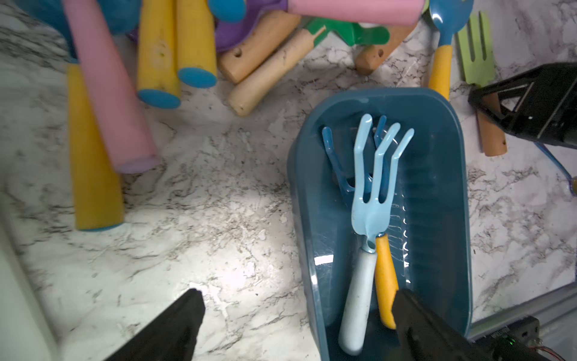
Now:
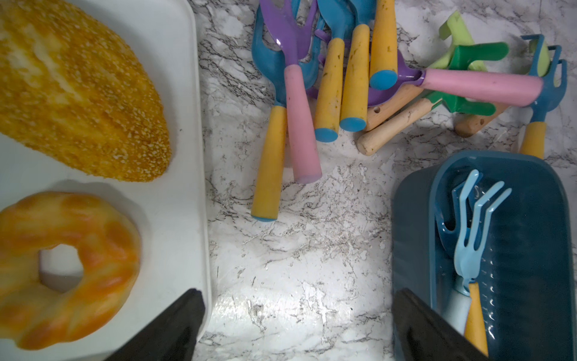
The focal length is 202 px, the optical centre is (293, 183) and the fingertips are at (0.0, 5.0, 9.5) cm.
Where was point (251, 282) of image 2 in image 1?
[116, 302]
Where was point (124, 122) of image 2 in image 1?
out of view
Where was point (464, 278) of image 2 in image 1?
[368, 235]
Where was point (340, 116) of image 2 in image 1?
[175, 67]
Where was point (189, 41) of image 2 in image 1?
out of view
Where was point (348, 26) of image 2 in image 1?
out of view
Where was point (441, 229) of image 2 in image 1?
[343, 188]
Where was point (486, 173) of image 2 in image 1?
[389, 116]
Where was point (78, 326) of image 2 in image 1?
out of view
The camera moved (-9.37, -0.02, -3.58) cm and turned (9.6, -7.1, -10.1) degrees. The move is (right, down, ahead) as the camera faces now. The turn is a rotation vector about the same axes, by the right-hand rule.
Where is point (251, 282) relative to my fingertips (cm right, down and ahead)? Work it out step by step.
Same point in image 1: (116, 302)
Lens distortion: small
Without the rotation = (116, 302) rotated by (-9.6, 7.1, 10.1) degrees = (121, 304)
Disparity in x = 121 − 251 = -130 px
Pixels from centre = 121 − 293 = -172 px
Depth = (focal length × move right − pixels from centre × move ahead) / disparity = (202 × (-9.37) − (-172) × (-3.58)) / (-130) = (-1892.74 − 615.76) / (-130) = -2508.5 / (-130) = 19.3 cm
Right of the camera ≈ -4.1 cm
Down from the camera ≈ 8.9 cm
From the fingertips = (right, down, depth) − fingertips = (-4.1, 8.9, 19.3) − (0.0, 5.0, 9.5) = (-4.1, 3.9, 9.8) cm
Between the fingers? no
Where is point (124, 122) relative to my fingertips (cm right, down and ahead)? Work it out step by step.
Same point in image 1: out of view, so can't triangulate
Estimated depth ≈ 14.4 cm
Right of the camera ≈ -12.1 cm
Down from the camera ≈ -4.1 cm
From the fingertips = (right, down, depth) − fingertips = (-12.1, -4.1, 14.4) − (0.0, 5.0, 9.5) = (-12.1, -9.1, 4.9) cm
Between the fingers? no
